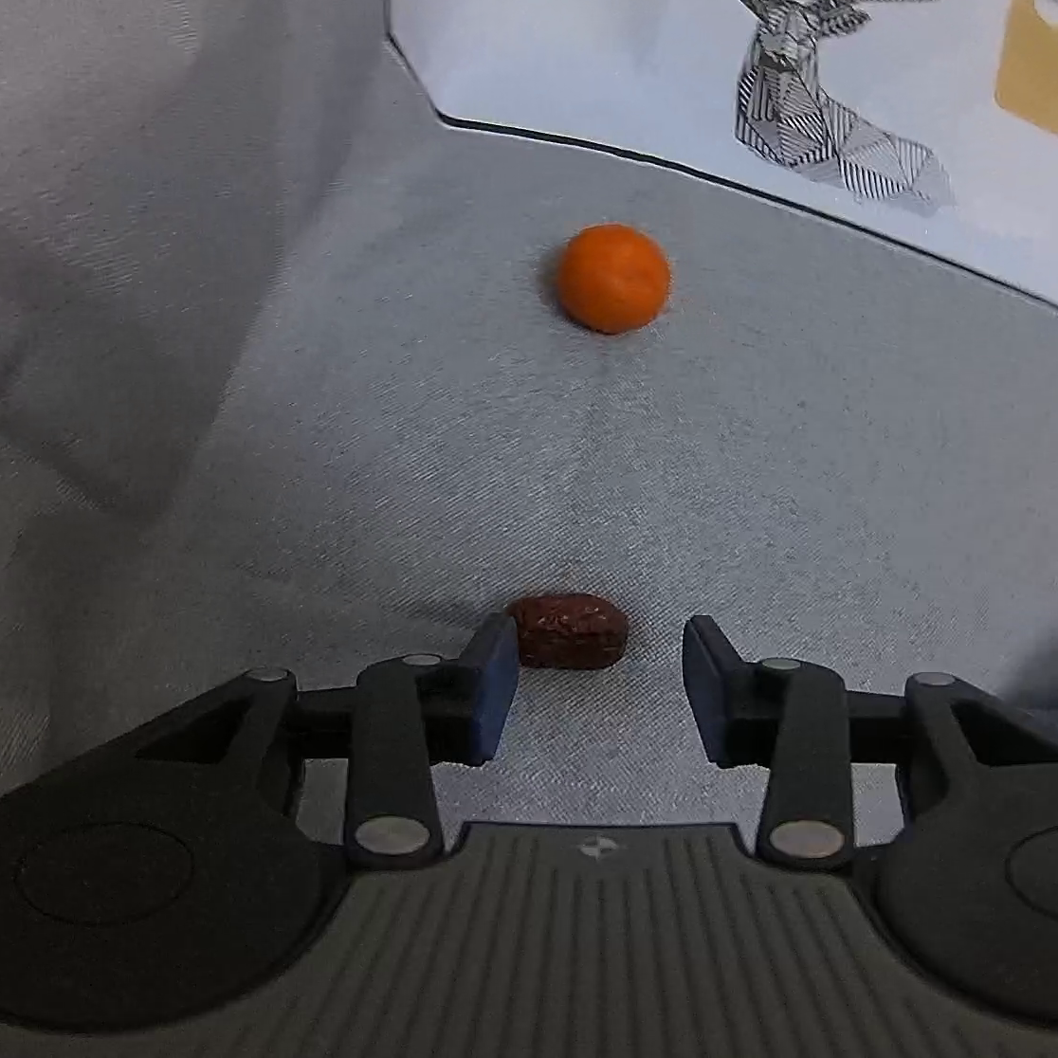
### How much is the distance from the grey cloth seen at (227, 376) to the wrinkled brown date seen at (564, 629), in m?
0.129

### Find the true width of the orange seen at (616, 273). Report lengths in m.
0.037

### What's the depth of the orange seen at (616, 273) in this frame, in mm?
219

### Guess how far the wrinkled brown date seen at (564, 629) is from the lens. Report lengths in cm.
17.6

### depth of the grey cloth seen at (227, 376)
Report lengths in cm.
19.6

